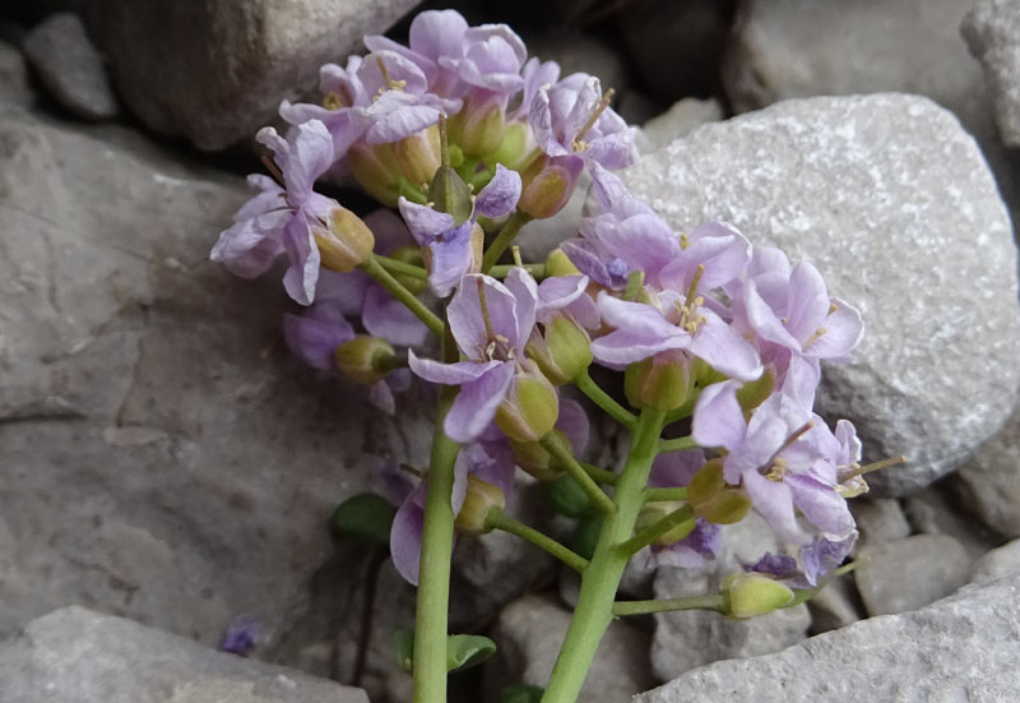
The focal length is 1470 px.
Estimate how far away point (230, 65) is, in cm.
16.3
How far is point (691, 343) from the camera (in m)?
0.131
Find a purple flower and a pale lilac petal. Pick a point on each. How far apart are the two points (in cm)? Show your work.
Purple flower: pixel (283, 213), depth ≈ 14.5 cm
Pale lilac petal: pixel (448, 370), depth ≈ 13.0 cm
Offset across the image ≈ 2.3 cm
Depth offset = 14.5 − 13.0 = 1.5 cm
Total distance = √(offset across the image² + depth offset²) = √(2.3² + 1.5²) = 2.7 cm
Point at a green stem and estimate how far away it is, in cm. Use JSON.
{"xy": [670, 605], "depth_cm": 14.3}
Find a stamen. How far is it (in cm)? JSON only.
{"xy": [592, 120], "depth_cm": 14.6}
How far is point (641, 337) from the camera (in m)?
0.130
